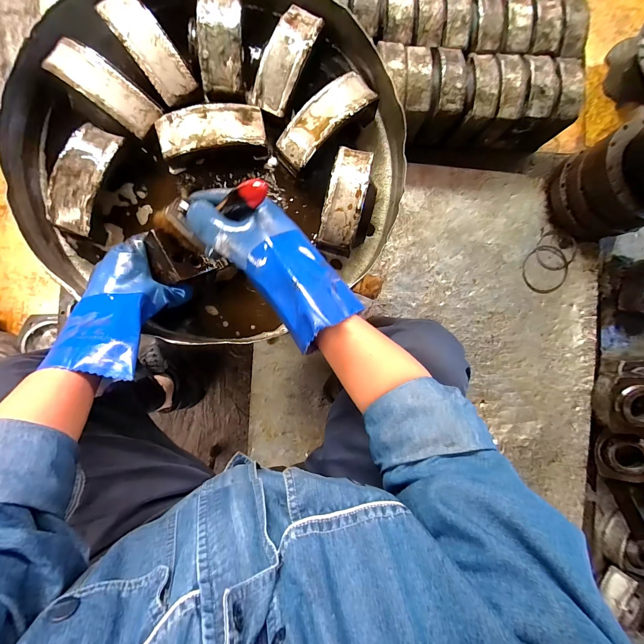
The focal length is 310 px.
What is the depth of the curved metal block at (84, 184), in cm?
44.2
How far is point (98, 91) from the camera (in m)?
0.434
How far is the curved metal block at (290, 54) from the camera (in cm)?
46.8
